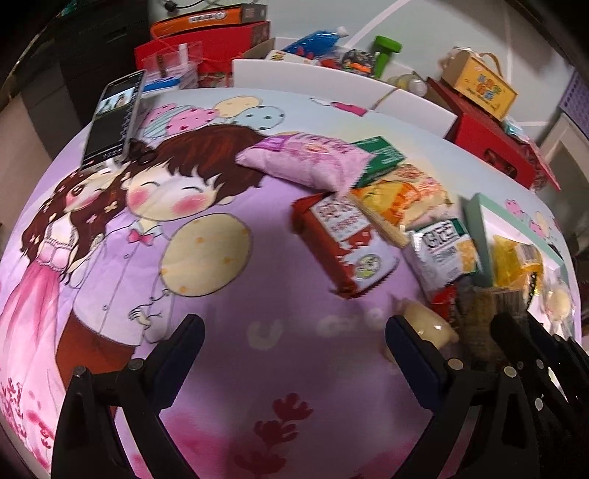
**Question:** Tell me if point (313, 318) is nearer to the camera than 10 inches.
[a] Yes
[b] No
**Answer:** a

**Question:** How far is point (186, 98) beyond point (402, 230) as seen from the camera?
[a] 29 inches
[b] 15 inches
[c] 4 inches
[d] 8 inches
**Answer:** c

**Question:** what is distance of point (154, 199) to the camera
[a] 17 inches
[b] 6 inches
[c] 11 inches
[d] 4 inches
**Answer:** b

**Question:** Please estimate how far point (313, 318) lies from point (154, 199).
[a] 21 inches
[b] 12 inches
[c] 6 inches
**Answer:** c

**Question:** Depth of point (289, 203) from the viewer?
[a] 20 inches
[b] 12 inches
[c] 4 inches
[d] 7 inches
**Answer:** d

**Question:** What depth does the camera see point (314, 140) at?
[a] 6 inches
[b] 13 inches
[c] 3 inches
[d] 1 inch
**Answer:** a

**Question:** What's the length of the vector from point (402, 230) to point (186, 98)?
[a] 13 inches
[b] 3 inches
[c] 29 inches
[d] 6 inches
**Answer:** a

